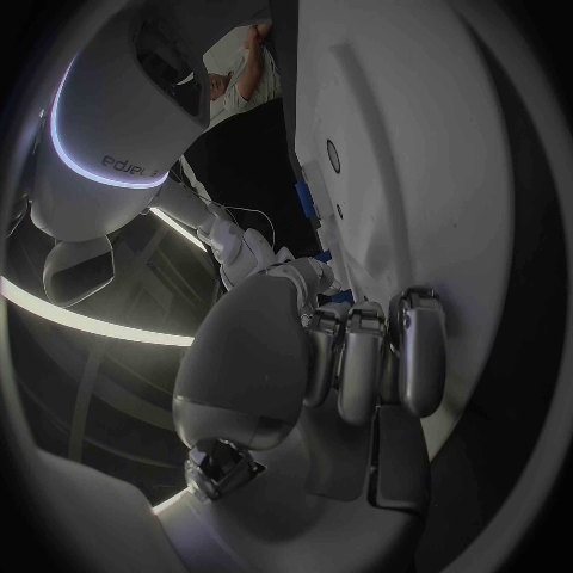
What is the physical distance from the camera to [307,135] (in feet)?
0.587

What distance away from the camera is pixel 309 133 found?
164 mm

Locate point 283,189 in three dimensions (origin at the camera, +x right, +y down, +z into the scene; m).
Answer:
(-0.042, -0.518, 0.993)

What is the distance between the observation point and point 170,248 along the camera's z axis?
2220mm

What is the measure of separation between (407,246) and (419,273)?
0.014 m

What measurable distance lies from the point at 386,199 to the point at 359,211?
0.119 feet

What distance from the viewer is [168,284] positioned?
213.0cm

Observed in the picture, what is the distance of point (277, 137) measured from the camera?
85.4 cm

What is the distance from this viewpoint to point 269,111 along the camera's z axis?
790 millimetres

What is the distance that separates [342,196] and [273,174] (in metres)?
0.971

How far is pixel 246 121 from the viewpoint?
0.805 m

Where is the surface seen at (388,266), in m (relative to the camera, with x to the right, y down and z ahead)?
(0.067, -0.011, 0.098)

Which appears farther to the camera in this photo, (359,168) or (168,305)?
(168,305)

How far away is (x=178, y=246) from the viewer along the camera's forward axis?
2355mm

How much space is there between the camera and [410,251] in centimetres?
7.4

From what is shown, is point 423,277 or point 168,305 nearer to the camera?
point 423,277

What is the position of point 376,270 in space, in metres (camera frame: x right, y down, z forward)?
(0.070, -0.011, 0.121)

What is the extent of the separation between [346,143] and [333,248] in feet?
0.625

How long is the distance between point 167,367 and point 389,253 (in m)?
2.443

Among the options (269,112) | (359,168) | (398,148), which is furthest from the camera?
(269,112)

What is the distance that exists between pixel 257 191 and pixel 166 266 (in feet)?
6.875

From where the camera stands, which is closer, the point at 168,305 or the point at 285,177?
the point at 285,177

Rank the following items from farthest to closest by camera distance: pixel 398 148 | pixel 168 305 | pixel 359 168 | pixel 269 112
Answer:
1. pixel 168 305
2. pixel 269 112
3. pixel 359 168
4. pixel 398 148
